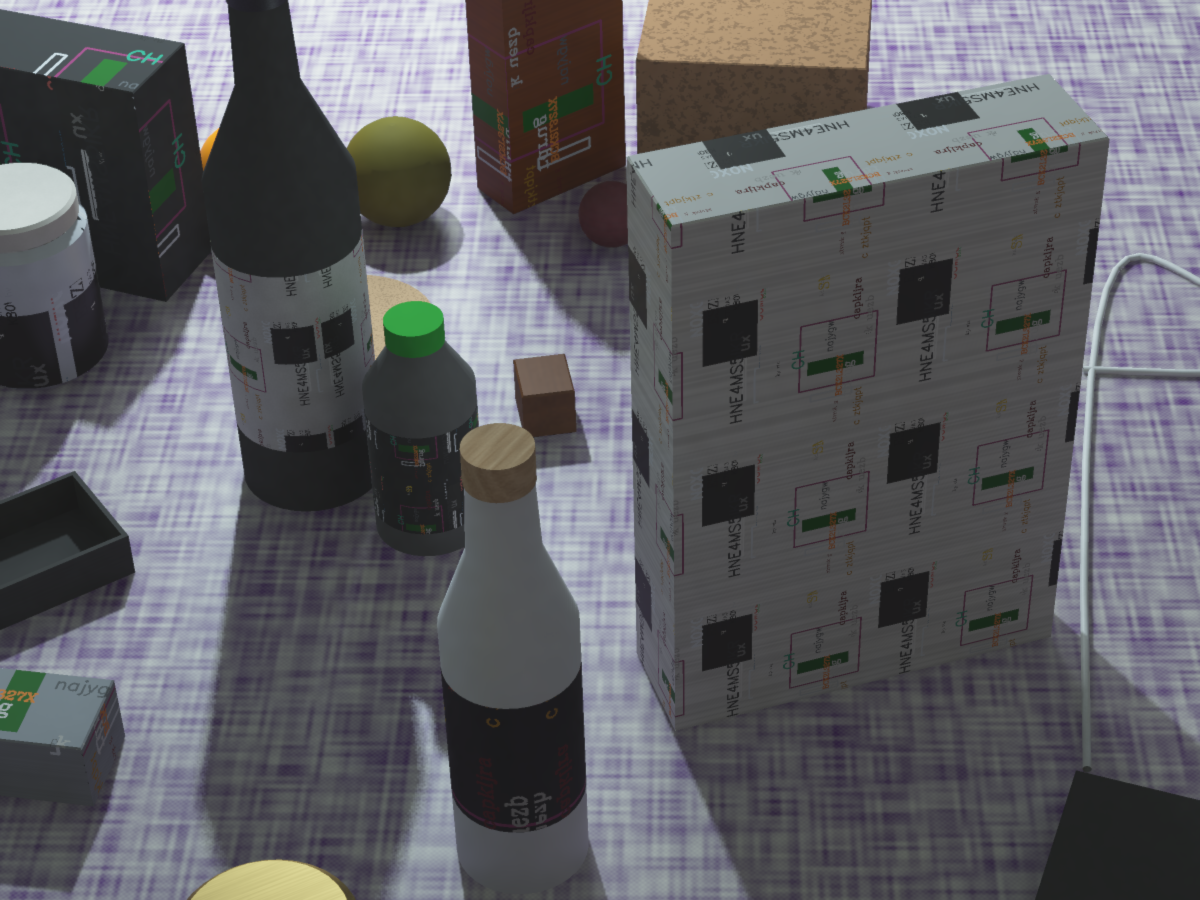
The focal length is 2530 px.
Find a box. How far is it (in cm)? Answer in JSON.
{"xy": [747, 66], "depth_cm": 151.6}
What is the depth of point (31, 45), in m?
1.445
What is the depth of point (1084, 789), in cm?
113.1
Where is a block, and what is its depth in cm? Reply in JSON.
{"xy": [545, 395], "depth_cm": 136.4}
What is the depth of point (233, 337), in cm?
128.3
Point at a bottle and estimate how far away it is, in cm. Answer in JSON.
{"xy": [418, 432], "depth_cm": 125.6}
